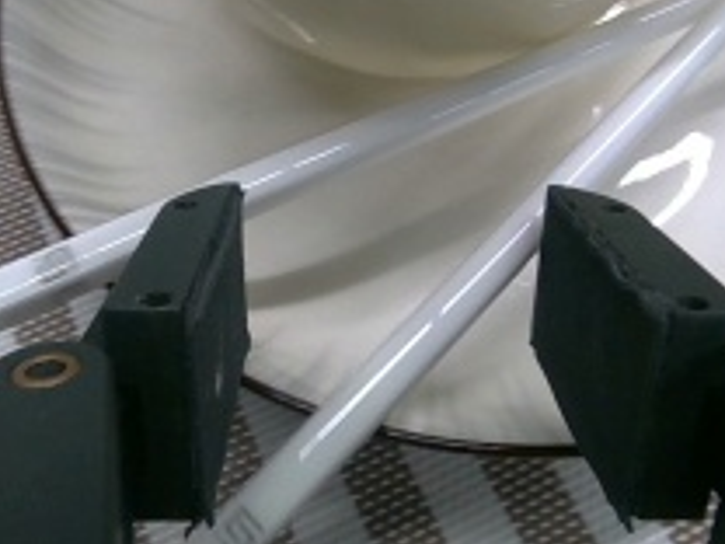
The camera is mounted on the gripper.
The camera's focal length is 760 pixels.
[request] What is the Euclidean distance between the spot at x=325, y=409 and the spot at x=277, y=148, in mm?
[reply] 74 mm
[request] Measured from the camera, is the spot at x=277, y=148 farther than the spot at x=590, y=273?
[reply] yes
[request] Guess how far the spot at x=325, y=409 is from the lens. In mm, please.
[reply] 90 mm
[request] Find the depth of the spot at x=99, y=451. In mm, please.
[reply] 61 mm
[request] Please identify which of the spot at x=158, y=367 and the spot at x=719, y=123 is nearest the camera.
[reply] the spot at x=158, y=367
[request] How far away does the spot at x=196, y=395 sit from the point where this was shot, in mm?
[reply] 76 mm
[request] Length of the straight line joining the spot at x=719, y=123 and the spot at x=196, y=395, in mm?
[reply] 124 mm
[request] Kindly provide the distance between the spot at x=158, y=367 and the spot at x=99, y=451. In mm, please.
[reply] 14 mm
